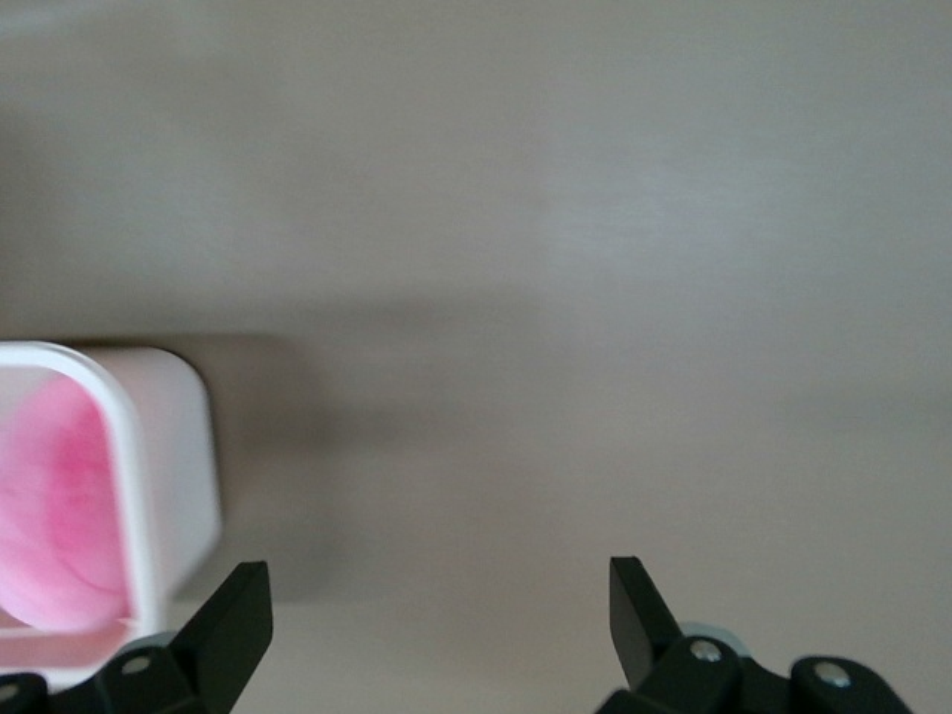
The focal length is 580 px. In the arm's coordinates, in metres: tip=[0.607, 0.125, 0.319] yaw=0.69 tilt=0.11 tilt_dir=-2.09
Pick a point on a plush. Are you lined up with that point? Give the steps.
Plush: at (61, 543)
Spot straight below the gripper: (502, 373)
Gap right in the image ~ -0.290 m
Gap up in the image ~ -0.095 m
Image right, in the arm's axes = (cos(yaw), sin(yaw)) = (cos(0.69), sin(0.69)) = (0.771, 0.637)
Image up, in the arm's axes = (-sin(yaw), cos(yaw)) = (-0.637, 0.771)
Move = gap right * image right + gap up * image up = -0.290 * (0.771, 0.637) + (-0.095) * (-0.637, 0.771) = (-0.163, -0.258) m
Goal = tip + move = (0.607, 0.125) + (-0.163, -0.258) = (0.444, -0.133) m
Distance to move = sqrt((-0.163)**2 + (-0.258)**2) = 0.305 m
Lined up (within 0.02 m)? 0.305 >= 0.02, so no
